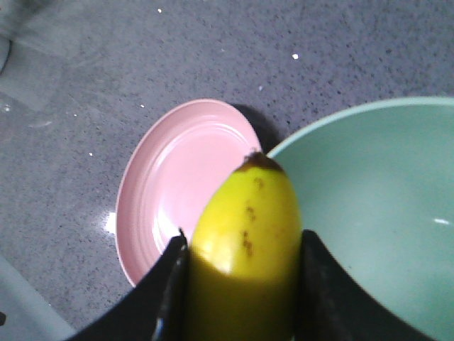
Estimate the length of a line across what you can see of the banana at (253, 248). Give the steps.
True span ≈ 3.1 cm
Opposite edges: (190, 244), (299, 252)
Span in the image = √((299 − 190)² + (252 − 244)²) = 109 px
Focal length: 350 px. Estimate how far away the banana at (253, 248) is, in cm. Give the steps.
Distance from the camera = focal length × true span ÷ span in the image = 350 × 3.1 ÷ 109 = 10.0 cm
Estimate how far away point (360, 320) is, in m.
0.067
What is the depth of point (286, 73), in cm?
33.2
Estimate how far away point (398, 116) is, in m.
0.164
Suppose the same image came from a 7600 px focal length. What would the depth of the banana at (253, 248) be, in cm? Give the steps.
Distance from the camera = focal length × true span ÷ span in the image = 7600 × 3.1 ÷ 109 = 216.1 cm
